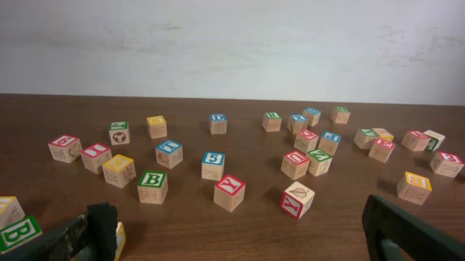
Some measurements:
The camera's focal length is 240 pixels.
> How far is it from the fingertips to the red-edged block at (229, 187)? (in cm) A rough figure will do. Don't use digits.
Twenty-one centimetres
